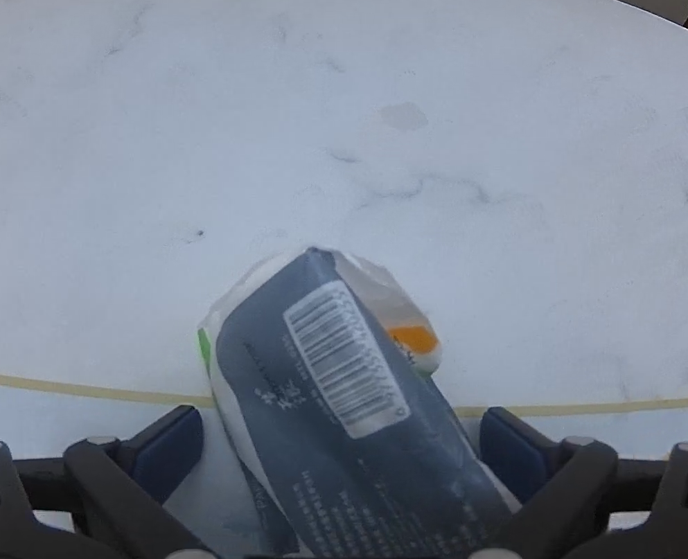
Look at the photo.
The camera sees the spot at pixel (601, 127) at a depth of 9.8 inches.
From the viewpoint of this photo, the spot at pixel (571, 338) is 7.5 inches away.
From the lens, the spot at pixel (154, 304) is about 7.1 inches away.
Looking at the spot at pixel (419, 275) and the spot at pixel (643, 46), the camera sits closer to the spot at pixel (419, 275).
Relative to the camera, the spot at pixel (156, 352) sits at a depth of 6.8 inches.
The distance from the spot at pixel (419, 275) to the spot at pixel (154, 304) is 3.9 inches.
